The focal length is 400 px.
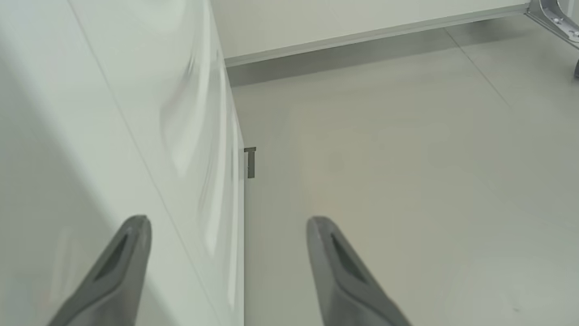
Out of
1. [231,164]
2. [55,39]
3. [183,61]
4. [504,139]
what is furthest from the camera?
[504,139]

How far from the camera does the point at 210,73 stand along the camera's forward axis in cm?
46.3

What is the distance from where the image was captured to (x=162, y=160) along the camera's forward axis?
0.790ft

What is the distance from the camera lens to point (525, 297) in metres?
0.459

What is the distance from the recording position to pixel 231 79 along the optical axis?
3.275 feet

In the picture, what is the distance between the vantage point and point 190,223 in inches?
11.11

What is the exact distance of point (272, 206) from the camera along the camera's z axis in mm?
614

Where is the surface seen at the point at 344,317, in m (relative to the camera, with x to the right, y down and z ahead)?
(0.011, 0.032, 0.084)

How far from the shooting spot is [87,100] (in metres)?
0.156

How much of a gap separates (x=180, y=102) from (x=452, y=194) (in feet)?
1.415

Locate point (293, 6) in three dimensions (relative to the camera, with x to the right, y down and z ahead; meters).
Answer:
(0.001, -0.289, 0.805)

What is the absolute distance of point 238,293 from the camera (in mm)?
430

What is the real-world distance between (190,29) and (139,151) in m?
0.214

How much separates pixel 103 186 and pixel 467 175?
573 millimetres

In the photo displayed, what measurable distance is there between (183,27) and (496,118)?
569 mm

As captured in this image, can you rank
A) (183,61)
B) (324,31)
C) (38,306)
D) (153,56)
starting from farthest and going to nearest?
(324,31), (183,61), (153,56), (38,306)

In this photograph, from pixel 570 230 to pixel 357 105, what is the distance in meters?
0.407

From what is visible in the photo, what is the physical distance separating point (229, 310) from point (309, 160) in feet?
1.210

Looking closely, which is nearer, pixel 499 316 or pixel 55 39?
pixel 55 39

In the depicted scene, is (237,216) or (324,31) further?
(324,31)

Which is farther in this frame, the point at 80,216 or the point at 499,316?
the point at 499,316

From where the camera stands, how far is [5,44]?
113 mm

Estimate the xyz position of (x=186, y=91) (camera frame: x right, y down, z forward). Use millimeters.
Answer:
(-87, -61, 336)
